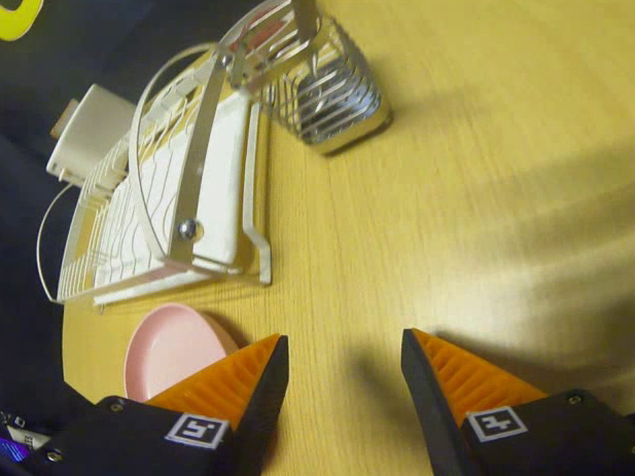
| the wooden table @ (519, 160) depth estimate | 159 mm. |
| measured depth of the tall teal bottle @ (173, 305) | Not found. |
